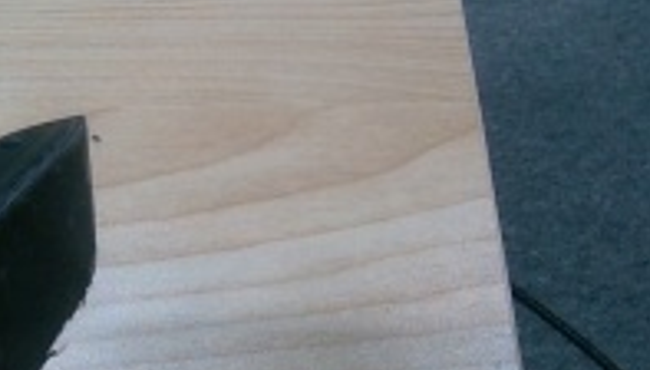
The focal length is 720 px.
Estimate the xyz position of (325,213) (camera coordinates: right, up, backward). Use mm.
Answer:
(0, -6, -155)

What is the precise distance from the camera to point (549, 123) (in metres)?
1.091

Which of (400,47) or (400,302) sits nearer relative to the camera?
(400,302)

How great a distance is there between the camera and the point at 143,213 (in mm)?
158

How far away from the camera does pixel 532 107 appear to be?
1.113m

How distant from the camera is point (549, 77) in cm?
115.4

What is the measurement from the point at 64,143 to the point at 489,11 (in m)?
1.270

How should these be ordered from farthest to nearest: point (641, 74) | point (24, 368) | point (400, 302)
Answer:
1. point (641, 74)
2. point (400, 302)
3. point (24, 368)

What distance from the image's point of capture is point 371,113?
17.3 cm

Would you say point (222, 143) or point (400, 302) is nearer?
point (400, 302)

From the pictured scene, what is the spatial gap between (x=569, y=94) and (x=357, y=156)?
1.045m

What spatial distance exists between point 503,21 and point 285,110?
1159 millimetres

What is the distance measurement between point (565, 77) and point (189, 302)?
1.107 meters

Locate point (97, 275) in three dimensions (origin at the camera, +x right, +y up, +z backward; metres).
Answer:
(-0.047, -0.018, -0.149)

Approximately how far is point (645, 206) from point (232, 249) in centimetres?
94.7

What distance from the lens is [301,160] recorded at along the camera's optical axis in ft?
0.541

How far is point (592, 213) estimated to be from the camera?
3.212 ft

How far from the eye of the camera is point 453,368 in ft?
0.433

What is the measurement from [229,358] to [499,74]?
43.24 inches

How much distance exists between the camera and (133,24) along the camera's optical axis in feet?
0.656

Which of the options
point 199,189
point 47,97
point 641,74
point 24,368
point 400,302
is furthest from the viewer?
point 641,74

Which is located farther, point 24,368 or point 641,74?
point 641,74

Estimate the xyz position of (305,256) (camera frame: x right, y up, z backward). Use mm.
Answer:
(-4, -14, -149)
